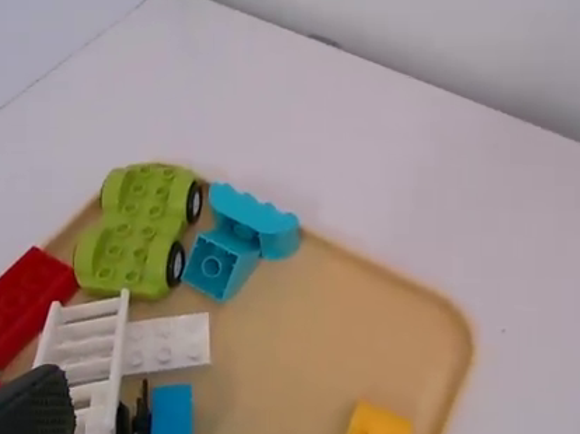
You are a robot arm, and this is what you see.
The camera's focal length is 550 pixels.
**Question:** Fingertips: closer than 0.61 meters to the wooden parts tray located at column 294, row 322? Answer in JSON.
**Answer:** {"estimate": true}

